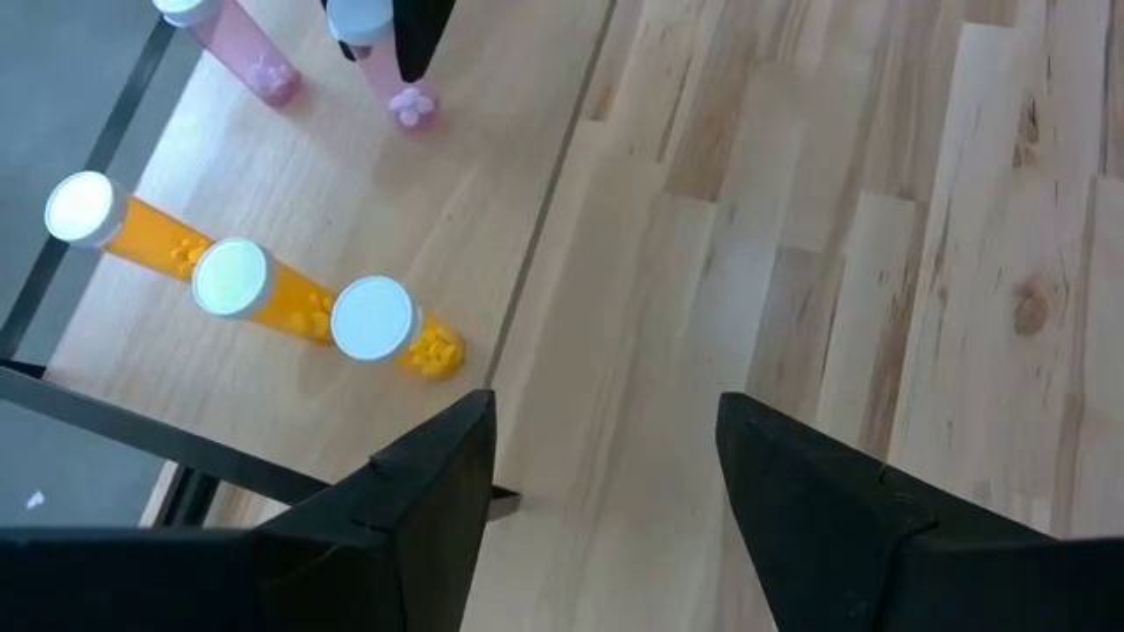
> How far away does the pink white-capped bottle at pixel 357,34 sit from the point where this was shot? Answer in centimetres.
20.4
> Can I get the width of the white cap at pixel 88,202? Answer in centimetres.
2.5
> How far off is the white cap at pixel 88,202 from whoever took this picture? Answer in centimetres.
19.6
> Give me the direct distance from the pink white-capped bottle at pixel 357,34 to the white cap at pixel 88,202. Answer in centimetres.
11.1
